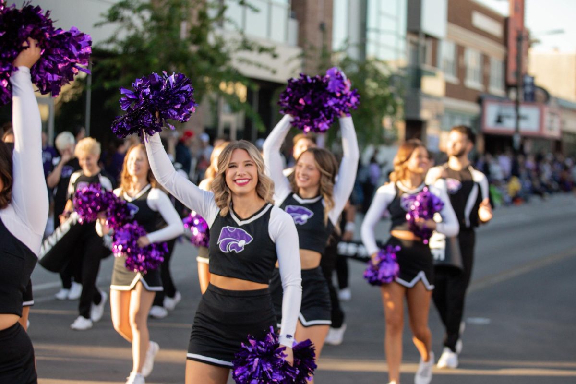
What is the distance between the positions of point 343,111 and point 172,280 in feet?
16.0

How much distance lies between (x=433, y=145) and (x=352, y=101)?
1123 inches

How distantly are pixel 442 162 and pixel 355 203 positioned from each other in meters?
11.3

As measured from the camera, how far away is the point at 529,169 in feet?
103

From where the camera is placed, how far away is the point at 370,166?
1958 cm

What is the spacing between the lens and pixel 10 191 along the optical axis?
2924 millimetres

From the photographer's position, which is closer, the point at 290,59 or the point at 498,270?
the point at 498,270

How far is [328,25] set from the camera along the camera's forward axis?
77.2 feet

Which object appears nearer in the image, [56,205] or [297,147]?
[297,147]

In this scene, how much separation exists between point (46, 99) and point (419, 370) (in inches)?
416

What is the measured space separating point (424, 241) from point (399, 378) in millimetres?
1041

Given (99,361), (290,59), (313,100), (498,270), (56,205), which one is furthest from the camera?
(290,59)

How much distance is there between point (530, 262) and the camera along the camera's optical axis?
1296 centimetres

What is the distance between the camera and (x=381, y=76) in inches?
769

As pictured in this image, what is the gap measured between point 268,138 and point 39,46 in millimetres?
2287

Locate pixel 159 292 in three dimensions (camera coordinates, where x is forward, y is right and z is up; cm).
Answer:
(797, -132, -103)

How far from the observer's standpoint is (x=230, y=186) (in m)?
3.75

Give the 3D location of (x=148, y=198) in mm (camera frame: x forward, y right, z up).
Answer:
(6043, -1090, -47)

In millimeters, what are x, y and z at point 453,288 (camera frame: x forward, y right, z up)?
(6660, 1420, -827)

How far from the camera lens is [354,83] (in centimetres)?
1892

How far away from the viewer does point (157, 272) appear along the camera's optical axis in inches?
224

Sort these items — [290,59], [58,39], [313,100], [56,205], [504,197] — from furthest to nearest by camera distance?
[504,197]
[290,59]
[56,205]
[313,100]
[58,39]
